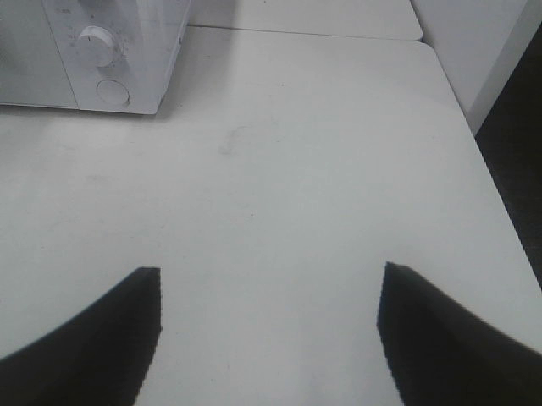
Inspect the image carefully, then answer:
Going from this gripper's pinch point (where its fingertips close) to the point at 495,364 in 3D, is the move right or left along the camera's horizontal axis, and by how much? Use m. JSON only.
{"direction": "right", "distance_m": 0.037}

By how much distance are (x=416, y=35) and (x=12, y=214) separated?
2.130ft

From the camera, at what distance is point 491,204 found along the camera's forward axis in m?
0.477

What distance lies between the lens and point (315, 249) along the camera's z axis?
1.377ft

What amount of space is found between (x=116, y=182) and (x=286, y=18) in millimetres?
437

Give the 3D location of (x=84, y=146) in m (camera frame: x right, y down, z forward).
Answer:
(-0.217, -0.046, 0.496)

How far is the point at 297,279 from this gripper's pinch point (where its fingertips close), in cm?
28.3

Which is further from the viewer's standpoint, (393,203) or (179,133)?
(179,133)

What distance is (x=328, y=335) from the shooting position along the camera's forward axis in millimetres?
363

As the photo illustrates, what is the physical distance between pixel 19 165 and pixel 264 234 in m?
0.283

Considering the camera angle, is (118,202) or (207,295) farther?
(118,202)

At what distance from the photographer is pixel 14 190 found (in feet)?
1.463

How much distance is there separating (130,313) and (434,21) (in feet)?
2.437

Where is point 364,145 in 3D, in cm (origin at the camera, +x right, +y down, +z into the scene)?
(11.7, -5.2, 52.9)

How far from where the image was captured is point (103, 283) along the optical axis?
0.382 meters

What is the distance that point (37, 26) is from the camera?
434 millimetres

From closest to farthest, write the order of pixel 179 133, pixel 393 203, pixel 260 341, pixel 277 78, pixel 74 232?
pixel 260 341 < pixel 74 232 < pixel 393 203 < pixel 179 133 < pixel 277 78

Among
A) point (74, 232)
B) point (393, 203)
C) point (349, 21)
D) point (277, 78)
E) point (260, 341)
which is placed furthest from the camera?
point (349, 21)

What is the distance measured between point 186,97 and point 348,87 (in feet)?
0.753

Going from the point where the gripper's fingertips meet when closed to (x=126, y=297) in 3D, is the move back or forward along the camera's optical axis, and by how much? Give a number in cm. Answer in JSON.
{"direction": "back", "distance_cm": 2.5}

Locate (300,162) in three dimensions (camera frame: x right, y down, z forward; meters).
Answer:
(0.035, -0.028, 0.500)

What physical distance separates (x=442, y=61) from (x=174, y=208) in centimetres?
48.6

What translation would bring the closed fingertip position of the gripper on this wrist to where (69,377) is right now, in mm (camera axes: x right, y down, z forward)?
(-32, -1, -53)

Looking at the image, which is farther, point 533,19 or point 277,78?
point 277,78

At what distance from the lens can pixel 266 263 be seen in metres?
0.406

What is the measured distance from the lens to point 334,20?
0.734 metres

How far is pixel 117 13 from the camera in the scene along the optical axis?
1.379ft
